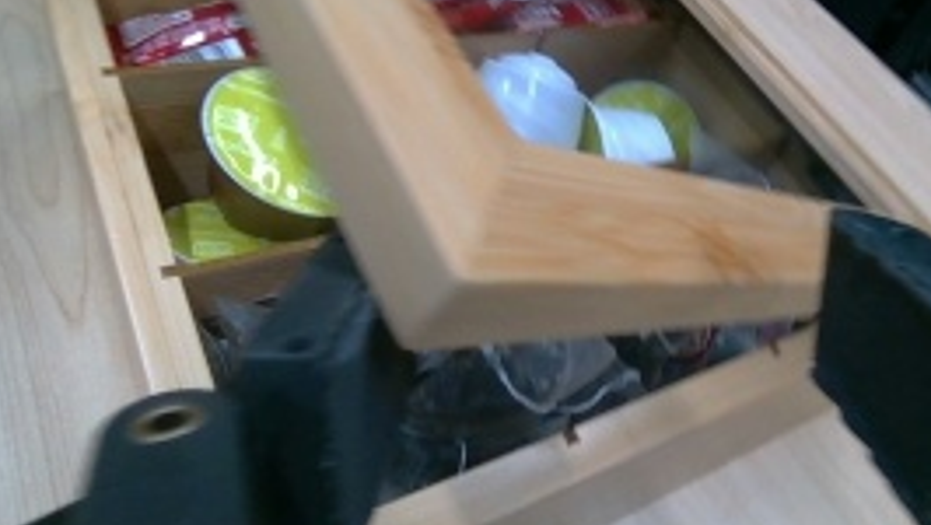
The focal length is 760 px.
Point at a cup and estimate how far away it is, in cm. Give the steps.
Location: (530, 85)
Edge pixels: (496, 57), (576, 136)
Apparent span = √((576 − 496)² + (136 − 57)²) = 112 px
Physical span ≈ 3.8 cm
Distance from the camera = focal length × physical span / apparent span = 760 × 3.8 / 112 = 25.8 cm
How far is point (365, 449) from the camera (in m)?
0.074
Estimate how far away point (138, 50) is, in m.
0.252
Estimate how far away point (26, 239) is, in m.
0.243
